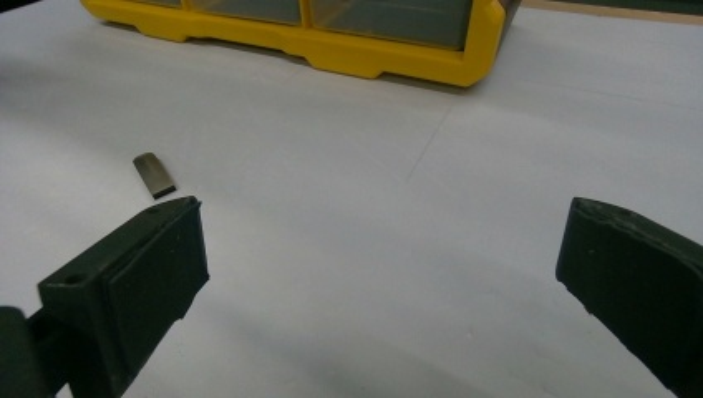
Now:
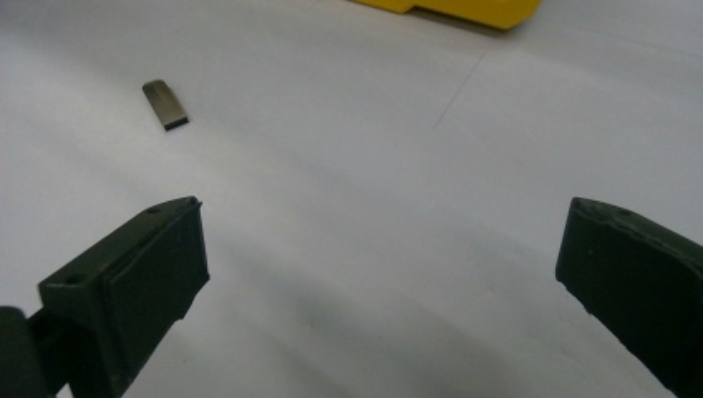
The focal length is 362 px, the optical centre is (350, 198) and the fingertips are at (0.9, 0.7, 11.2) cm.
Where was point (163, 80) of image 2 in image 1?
[153, 152]
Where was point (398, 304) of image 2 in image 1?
[380, 352]
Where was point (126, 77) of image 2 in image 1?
[118, 152]
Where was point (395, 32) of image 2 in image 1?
[367, 95]
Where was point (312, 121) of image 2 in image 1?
[293, 182]
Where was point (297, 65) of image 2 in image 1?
[278, 131]
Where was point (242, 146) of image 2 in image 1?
[228, 209]
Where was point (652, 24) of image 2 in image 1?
[598, 75]
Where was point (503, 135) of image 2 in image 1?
[472, 182]
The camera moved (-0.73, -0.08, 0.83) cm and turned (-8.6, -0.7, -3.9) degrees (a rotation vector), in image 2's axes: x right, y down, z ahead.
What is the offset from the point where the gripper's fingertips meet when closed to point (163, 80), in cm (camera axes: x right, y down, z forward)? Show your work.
In image 1: (153, 152)
Lens distortion: small
With the camera's turn undone = (153, 152) rotated by (8.6, 0.7, 3.9) degrees = (158, 82)
Parallax in x = 158 − 163 = -5 px, too small to triangulate
Depth by eye ≈ 19.7 cm
Right of the camera = (x − centre x) × depth ÷ focal length = (163 − 350) × 19.7 ÷ 362 = -10.2 cm
Down from the camera = (y − centre y) × depth ÷ focal length = (80 − 198) × 19.7 ÷ 362 = -6.4 cm
From the fingertips = (right, down, depth) − fingertips = (-10.2, -6.4, 19.7) − (0.9, 0.7, 11.2) = (-11.1, -7.1, 8.5) cm
Would closing now pinch that exact spot? no
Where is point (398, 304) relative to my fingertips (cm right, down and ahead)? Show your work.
In image 1: (380, 352)
Lens distortion: small
With the camera's turn undone = (380, 352) rotated by (8.6, 0.7, 3.9) degrees = (375, 293)
Parallax in x = 375 − 398 = -23 px
Pixels from centre = 375 − 350 = 25 px
Depth = (focal length × move right − pixels from centre × move ahead) ÷ parallax = (362 × (-0.73) − 25 × 0.83) ÷ (-23) = (-264.26 − 20.75) ÷ (-23) = -285.01 ÷ (-23) = 12.4 cm
Right of the camera = (x − centre x) × depth ÷ focal length = (398 − 350) × 12.4 ÷ 362 = 1.6 cm
Down from the camera = (y − centre y) × depth ÷ focal length = (304 − 198) × 12.4 ÷ 362 = 3.6 cm
From the fingertips = (right, down, depth) − fingertips = (1.6, 3.6, 12.4) − (0.9, 0.7, 11.2) = (0.7, 2.9, 1.2) cm
Would closing now pinch that exact spot? no
